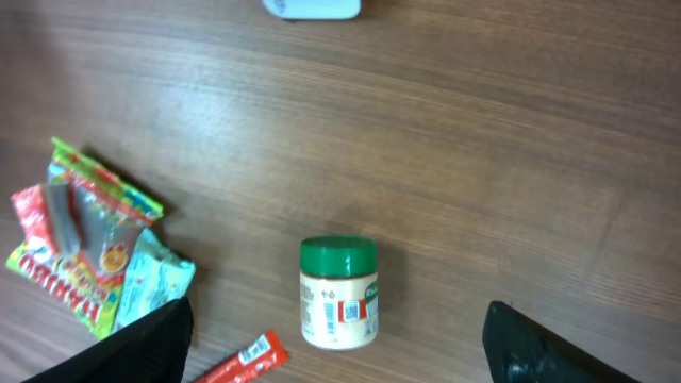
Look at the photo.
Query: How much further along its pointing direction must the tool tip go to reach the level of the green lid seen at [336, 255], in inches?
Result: 6 inches from the fingertips.
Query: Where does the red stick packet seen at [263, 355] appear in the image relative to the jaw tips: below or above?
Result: The red stick packet seen at [263, 355] appears below the jaw tips in the image.
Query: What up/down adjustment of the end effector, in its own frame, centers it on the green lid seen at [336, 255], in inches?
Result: In the gripper's own frame, the vertical correction needed to align with the green lid seen at [336, 255] is 3 inches down.
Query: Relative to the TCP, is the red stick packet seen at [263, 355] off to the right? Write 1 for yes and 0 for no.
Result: 0
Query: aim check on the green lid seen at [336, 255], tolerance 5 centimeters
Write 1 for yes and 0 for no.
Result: 0
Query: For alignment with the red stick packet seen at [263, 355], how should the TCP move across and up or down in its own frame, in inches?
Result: To center the red stick packet seen at [263, 355] on the tool axis, the gripper moves 3 inches to the left and 9 inches down.
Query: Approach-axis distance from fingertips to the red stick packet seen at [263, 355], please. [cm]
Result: The red stick packet seen at [263, 355] is 17 centimeters ahead.
